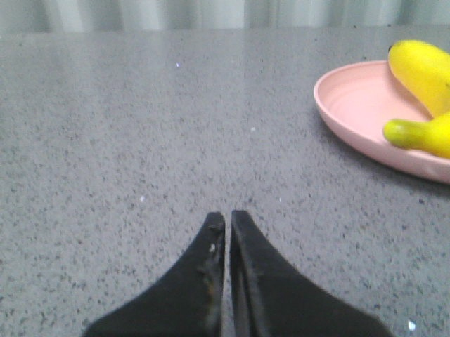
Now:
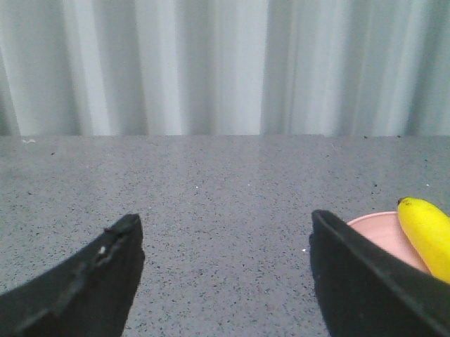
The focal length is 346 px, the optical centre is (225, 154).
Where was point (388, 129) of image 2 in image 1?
[379, 20]
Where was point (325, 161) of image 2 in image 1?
[313, 44]
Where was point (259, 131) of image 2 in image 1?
[243, 24]
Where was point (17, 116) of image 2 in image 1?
out of view
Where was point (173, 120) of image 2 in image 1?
[150, 13]
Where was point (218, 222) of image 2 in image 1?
[198, 86]
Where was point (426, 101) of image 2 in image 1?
out of view
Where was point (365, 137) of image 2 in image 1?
[355, 26]
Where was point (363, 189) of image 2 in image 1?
[352, 61]
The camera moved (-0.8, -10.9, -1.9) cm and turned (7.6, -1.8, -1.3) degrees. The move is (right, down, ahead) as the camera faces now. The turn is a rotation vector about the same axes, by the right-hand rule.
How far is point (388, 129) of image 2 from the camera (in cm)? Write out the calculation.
In image 1: (379, 20)
Lens distortion: small
Corrected for the turn = (379, 20) rotated by (-7.6, 1.8, 1.3) degrees = (388, 72)
Parallax in y = 72 − 129 = -57 px
Pixels from centre = 72 − 154 = -82 px
Depth = (focal length × move down − pixels from centre × move ahead) ÷ parallax = (346 × (-10.9) − (-82) × (-1.9)) ÷ (-57) = (-3771.4 − 155.8) ÷ (-57) = -3927.2 ÷ (-57) = 68.9 cm
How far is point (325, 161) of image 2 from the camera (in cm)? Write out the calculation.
In image 1: (313, 44)
Lens distortion: small
Corrected for the turn = (313, 44) rotated by (-7.6, 1.8, 1.3) degrees = (324, 94)
Parallax in y = 94 − 161 = -67 px
Pixels from centre = 94 − 154 = -60 px
Depth = (focal length × move down − pixels from centre × move ahead) ÷ parallax = (346 × (-10.9) − (-60) × (-1.9)) ÷ (-67) = (-3771.4 − 114) ÷ (-67) = -3885.4 ÷ (-67) = 58.0 cm
